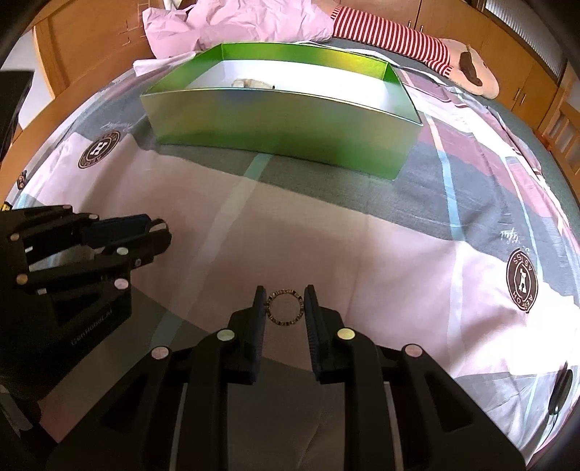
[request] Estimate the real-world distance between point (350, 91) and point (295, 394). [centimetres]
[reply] 39.1
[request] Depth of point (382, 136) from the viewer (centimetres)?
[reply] 16.4
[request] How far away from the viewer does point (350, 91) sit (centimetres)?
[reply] 29.4
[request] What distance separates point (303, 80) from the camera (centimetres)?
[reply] 29.8
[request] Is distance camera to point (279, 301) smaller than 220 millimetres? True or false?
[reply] True
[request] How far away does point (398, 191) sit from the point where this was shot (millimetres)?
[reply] 200
